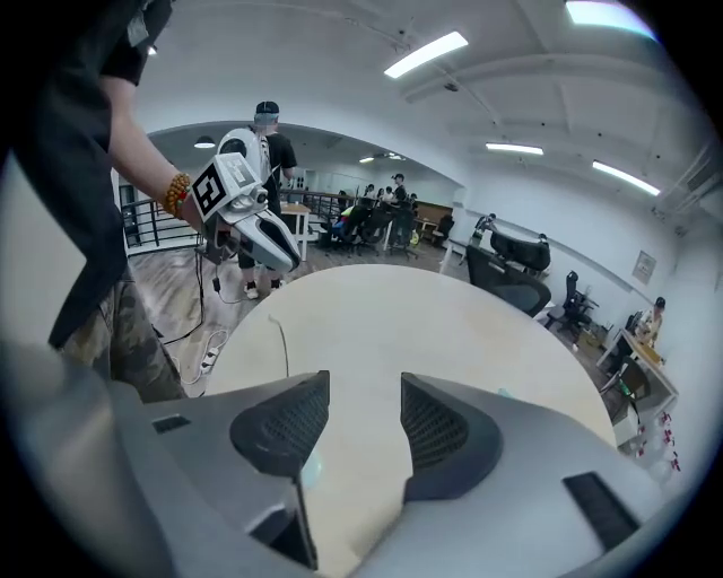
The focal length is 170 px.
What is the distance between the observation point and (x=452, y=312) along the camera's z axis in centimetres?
49.0

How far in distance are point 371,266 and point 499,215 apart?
502.5cm

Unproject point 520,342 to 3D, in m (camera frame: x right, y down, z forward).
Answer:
(0.467, 0.155, 0.398)

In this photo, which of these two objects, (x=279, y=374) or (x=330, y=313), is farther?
(x=330, y=313)

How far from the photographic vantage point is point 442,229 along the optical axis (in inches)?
200.94

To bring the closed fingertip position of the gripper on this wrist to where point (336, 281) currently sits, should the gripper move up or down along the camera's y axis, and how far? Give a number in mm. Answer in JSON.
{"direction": "up", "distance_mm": 83}

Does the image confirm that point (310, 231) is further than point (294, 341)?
Yes

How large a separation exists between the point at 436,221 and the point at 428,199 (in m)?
0.855

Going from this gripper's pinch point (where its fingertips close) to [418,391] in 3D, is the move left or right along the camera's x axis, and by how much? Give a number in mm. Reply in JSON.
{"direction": "right", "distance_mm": 38}

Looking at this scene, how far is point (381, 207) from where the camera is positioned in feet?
8.333

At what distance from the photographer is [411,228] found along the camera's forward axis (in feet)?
9.859

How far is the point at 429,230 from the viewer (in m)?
5.450

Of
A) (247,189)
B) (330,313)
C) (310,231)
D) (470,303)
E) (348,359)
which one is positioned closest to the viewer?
(247,189)

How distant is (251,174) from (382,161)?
6.358 m

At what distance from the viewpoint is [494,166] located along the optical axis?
10.907 ft

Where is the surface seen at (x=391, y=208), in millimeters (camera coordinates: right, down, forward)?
(429, -1350, 2594)

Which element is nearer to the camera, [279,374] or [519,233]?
[279,374]

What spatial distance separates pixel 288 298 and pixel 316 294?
0.247ft

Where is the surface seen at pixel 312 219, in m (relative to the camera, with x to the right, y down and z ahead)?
(-1.108, -1.515, 3.360)

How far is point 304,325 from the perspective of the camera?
33.0 cm

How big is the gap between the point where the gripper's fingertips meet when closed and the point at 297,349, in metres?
0.206

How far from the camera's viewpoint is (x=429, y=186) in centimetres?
508.8

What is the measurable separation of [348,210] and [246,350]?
2.611 m

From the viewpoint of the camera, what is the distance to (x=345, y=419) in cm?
19.1

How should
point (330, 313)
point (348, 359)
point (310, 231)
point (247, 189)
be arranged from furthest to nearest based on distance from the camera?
point (310, 231), point (330, 313), point (348, 359), point (247, 189)

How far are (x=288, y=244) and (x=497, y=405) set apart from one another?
30.3 cm

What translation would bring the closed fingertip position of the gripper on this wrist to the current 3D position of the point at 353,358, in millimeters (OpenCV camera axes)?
(-14, 63, 176)
